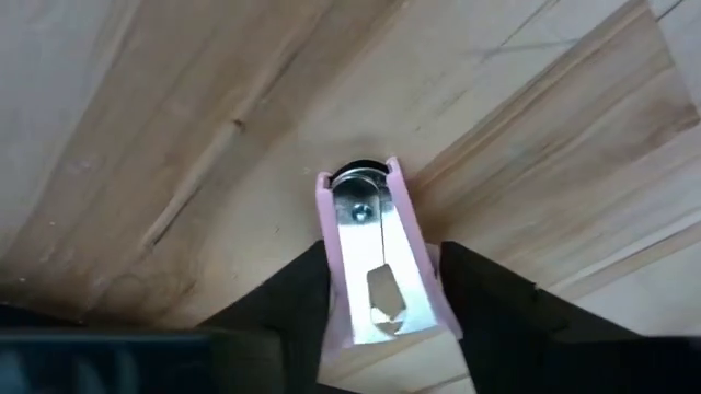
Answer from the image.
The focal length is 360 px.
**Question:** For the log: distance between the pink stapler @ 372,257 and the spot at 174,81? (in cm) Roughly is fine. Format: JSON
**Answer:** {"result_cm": 6}

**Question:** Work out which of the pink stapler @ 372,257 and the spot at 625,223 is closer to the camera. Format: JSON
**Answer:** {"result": "pink stapler @ 372,257"}

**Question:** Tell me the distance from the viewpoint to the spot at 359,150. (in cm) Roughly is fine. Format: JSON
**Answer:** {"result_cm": 9}

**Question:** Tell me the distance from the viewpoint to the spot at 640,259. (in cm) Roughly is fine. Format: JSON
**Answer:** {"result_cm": 14}

